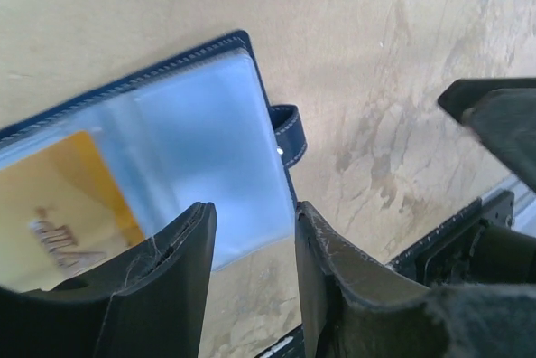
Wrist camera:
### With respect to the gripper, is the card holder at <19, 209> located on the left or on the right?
Left

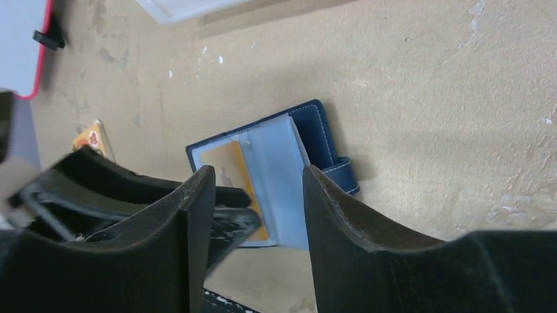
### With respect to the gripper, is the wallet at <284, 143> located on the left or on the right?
Right

